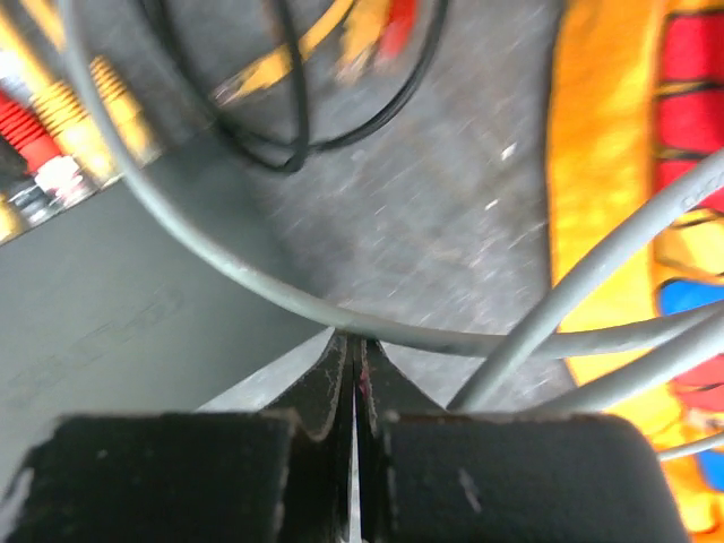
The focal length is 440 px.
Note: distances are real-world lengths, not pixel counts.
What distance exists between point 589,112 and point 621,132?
18 millimetres

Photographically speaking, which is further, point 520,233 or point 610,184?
point 520,233

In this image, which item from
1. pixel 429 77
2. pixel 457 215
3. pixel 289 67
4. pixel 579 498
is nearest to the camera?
pixel 579 498

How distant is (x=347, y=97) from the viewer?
0.201m

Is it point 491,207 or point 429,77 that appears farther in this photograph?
point 491,207

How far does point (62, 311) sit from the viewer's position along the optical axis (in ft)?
0.633

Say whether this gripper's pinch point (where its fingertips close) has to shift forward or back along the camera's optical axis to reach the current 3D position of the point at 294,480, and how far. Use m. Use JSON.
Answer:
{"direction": "back", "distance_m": 0.111}

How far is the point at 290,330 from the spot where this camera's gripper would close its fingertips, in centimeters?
9.0

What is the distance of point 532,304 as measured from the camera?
0.279 m

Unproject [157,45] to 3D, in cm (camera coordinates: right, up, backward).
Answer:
(-7.9, 8.9, -17.1)

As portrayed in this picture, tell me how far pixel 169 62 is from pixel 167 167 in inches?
1.63

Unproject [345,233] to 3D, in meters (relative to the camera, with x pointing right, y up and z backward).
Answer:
(-0.007, 0.020, -0.223)

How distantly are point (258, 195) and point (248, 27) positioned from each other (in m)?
0.069

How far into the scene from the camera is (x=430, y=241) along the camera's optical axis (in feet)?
0.789

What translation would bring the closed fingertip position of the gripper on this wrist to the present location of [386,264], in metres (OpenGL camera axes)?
(0.016, 0.025, -0.088)

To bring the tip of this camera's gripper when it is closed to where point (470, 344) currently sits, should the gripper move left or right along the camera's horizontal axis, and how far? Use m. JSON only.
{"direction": "right", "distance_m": 0.031}

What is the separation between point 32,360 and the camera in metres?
0.195

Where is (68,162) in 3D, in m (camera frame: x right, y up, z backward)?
(-0.115, 0.043, -0.173)

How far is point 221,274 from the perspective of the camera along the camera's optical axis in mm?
210

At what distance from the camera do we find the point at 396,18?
18.9 cm

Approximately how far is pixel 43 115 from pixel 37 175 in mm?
23

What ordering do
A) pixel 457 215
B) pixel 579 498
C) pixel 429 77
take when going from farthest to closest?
pixel 457 215 > pixel 429 77 > pixel 579 498

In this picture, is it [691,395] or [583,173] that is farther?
[691,395]

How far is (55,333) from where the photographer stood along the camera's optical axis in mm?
195

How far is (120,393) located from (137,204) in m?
0.093

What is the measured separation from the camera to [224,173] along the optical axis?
7.69 inches
